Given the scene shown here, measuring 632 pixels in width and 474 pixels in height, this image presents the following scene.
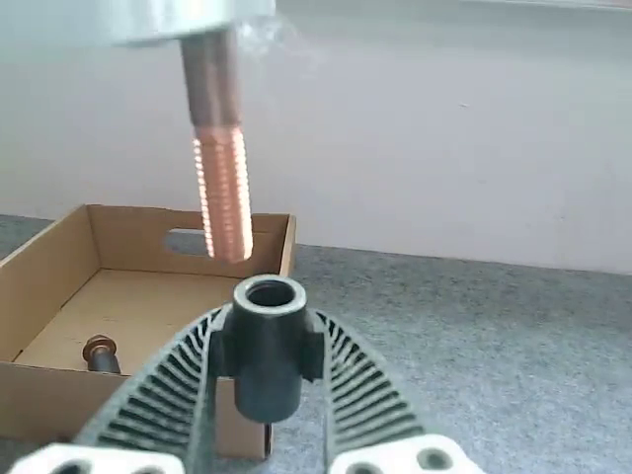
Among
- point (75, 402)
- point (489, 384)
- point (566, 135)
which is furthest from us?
point (566, 135)

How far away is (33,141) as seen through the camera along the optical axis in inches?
18.05

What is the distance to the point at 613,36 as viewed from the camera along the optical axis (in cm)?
34.2

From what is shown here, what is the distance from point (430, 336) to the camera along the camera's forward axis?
0.348m

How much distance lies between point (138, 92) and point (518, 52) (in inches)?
13.12

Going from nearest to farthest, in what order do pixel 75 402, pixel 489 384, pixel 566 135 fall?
pixel 75 402
pixel 489 384
pixel 566 135

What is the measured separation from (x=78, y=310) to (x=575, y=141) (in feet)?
1.419

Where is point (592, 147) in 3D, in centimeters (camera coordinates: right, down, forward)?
(23.8, -6.9, 37.8)

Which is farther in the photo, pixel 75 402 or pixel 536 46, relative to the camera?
pixel 536 46

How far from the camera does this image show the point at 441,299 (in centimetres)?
39.5

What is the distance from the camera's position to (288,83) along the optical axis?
0.401m

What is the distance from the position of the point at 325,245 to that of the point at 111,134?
0.240 m

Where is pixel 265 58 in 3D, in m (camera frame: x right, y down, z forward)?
(-0.039, -0.150, 0.395)

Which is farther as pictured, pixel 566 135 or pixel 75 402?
pixel 566 135

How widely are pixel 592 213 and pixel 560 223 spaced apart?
27 mm

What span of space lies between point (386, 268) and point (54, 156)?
356mm

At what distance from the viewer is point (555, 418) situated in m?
0.280

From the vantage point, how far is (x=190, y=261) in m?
0.410

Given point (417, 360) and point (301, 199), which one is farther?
point (301, 199)

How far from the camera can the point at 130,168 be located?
1.498 feet

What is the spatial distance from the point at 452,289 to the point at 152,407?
0.363 m

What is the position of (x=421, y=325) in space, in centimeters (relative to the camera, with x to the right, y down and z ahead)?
(8.9, 7.6, 36.0)

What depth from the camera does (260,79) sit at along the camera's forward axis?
403 mm
